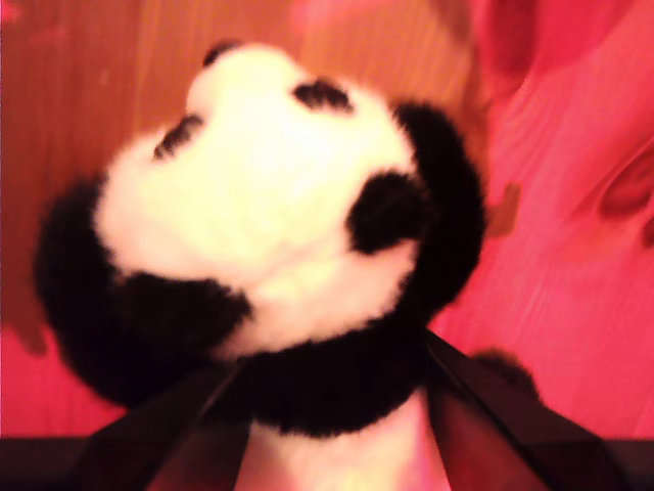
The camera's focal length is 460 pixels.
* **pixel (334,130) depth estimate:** 10.0 cm
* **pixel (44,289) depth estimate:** 12.9 cm
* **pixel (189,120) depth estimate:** 10.1 cm
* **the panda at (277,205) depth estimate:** 9.3 cm
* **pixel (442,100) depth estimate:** 15.3 cm
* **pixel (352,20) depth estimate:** 13.5 cm
